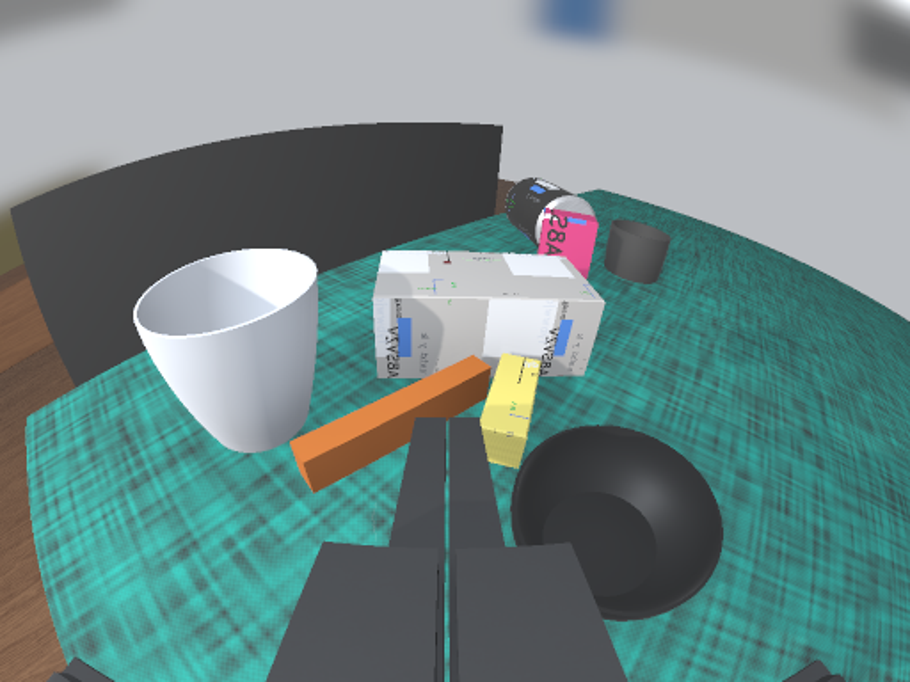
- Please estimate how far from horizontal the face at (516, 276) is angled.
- 0 deg
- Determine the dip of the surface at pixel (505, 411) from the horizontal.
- 0 deg
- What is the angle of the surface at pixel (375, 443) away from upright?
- 0 deg
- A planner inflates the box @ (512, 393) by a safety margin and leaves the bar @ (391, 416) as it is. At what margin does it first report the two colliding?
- 3mm
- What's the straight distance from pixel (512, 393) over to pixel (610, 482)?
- 64mm
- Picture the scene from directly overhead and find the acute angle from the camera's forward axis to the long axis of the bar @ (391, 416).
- 46 deg
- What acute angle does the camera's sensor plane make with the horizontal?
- 57 deg
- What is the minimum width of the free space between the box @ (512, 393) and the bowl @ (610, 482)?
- 10mm
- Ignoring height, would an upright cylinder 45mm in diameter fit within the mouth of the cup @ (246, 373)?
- yes
